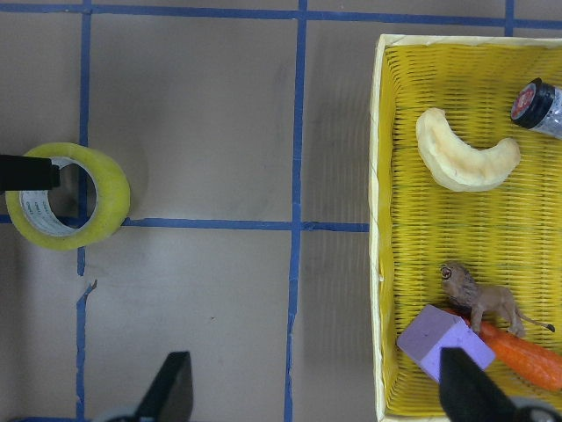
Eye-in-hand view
Would you say the point at x=273, y=257 lies more than 30 centimetres from where the camera is?
yes

How far off is the point at x=336, y=243 from whoever took this picture in cm? Use a full sentence.
The point at x=336, y=243 is at a depth of 45.7 centimetres.

Any idea how far the point at x=336, y=243 is from the point at x=390, y=55 in cm? Use a full sentence.
The estimated distance from the point at x=390, y=55 to the point at x=336, y=243 is 20.1 centimetres.

